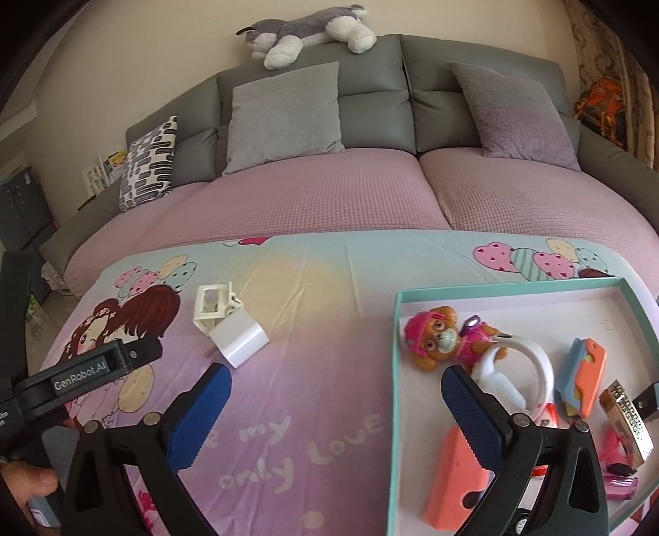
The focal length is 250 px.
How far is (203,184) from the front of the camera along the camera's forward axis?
893 mm

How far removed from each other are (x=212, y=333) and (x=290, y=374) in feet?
0.27

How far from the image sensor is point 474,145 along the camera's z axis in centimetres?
63.8

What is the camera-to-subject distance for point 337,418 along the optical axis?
166 mm

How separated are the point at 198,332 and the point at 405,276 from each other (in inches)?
9.02

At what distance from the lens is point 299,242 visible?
337 mm

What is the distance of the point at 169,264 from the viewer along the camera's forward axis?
36.4 cm

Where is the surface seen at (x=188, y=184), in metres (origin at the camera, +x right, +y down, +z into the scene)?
(-0.638, -0.471, 0.909)

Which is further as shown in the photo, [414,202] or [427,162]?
[427,162]

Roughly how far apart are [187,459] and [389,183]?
1.693ft

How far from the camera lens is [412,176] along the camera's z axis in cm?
51.8

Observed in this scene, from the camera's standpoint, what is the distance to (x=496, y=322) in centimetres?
18.7

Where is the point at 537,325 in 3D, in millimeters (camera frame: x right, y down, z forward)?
(184, 31, 173)

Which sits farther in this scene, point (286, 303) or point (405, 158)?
point (405, 158)

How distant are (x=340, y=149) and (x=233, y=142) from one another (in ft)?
1.19

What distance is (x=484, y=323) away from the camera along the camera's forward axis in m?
0.17

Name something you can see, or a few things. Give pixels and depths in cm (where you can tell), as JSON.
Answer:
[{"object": "teal-rimmed tray", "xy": [396, 329], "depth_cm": 17.8}, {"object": "plush dog", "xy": [304, 33]}, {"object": "white ring", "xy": [531, 367]}, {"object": "clip", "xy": [211, 306], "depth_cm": 23.7}, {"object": "pink sofa seat", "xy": [309, 193], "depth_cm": 47.2}]

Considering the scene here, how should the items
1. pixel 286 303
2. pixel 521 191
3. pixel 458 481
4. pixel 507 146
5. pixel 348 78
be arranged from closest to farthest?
pixel 458 481 → pixel 286 303 → pixel 521 191 → pixel 507 146 → pixel 348 78
